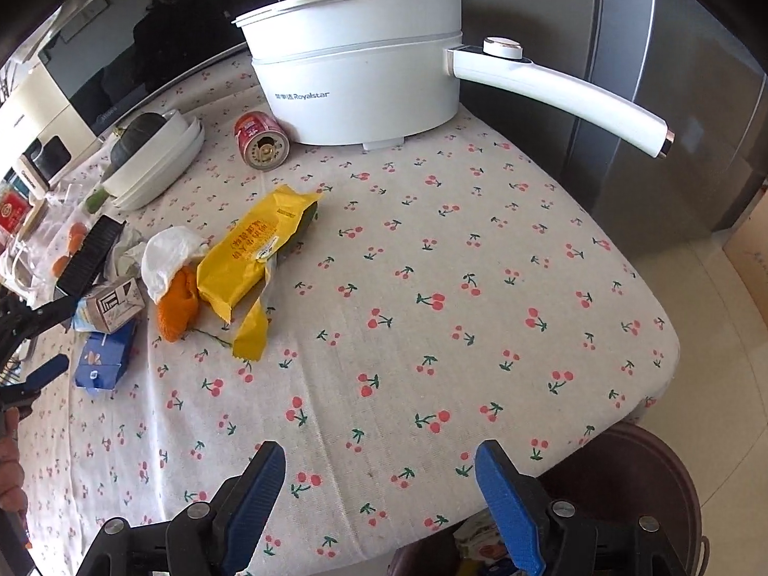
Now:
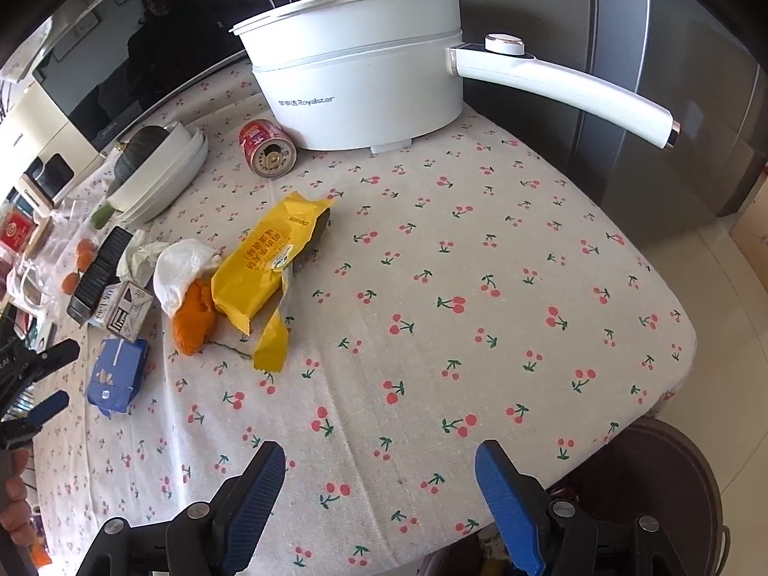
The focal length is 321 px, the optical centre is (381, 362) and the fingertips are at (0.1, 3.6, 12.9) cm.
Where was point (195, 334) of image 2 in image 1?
[178, 320]
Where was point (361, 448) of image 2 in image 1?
[333, 439]
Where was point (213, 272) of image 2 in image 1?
[200, 260]
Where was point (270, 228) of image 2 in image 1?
[258, 219]
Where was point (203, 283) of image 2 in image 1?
[189, 270]
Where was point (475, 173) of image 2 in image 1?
[464, 174]
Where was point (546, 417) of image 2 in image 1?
[521, 417]
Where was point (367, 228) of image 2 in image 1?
[353, 223]
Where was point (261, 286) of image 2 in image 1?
[244, 275]
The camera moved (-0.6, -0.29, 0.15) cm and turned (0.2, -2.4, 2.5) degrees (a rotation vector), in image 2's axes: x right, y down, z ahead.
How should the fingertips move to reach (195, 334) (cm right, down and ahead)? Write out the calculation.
In image 1: (178, 320)
Lens distortion: too large to triangulate
Depth by eye ≈ 19.9 cm
Right of the camera ≈ -13.1 cm
Down from the camera ≈ -2.0 cm
From the fingertips = (right, down, depth) - fingertips = (-13.1, -2.0, 19.9) - (0.1, 3.6, 12.9) = (-13.2, -5.6, 7.0) cm
If I closed now, would that point be between the fingertips? no
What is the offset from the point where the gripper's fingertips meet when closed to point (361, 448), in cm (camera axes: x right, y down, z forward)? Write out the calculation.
In image 1: (333, 439)
Lens distortion: too large to triangulate
Depth by eye ≈ 16.9 cm
Right of the camera = (x - centre x) · depth / focal length = (361 - 381) · 16.9 / 321 = -1.1 cm
Down from the camera = (y - centre y) · depth / focal length = (448 - 362) · 16.9 / 321 = 4.5 cm
From the fingertips = (right, down, depth) - fingertips = (-1.1, 4.5, 16.9) - (0.1, 3.6, 12.9) = (-1.2, 0.9, 4.0) cm
If I closed now, would that point be between the fingertips? no
